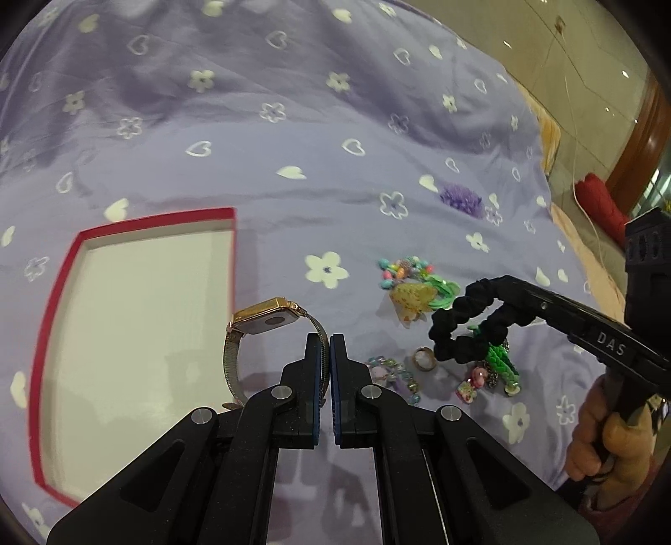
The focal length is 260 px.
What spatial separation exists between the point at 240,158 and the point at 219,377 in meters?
0.278

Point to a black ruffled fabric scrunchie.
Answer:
(466,330)

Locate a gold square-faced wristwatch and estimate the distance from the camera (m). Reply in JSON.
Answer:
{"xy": [268, 320], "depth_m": 0.120}

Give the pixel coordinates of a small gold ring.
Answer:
[424, 358]

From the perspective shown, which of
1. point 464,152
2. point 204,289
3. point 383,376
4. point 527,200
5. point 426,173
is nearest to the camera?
point 383,376

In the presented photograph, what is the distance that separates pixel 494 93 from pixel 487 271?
0.515 m

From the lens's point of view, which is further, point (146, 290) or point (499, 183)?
point (499, 183)

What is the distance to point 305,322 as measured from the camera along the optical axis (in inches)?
8.55

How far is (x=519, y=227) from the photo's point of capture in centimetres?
49.2

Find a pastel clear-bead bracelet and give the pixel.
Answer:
[392, 375]

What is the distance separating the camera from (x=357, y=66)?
360 mm

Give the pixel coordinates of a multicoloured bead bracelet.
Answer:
(404, 268)

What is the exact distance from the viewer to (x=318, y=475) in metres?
0.139

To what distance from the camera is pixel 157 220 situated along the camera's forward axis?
0.231 m

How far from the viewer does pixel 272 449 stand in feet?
0.203

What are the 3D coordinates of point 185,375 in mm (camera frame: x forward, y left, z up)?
(169, 106, -76)

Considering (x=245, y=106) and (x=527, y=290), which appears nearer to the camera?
(x=527, y=290)

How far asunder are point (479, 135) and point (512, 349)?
1.624 feet

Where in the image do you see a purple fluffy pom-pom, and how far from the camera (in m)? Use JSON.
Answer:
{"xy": [461, 199], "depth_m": 0.359}

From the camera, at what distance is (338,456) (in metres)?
0.150

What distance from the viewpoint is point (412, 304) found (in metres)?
0.227

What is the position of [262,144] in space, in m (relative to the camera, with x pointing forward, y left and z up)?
(0.337, 0.090, 0.192)
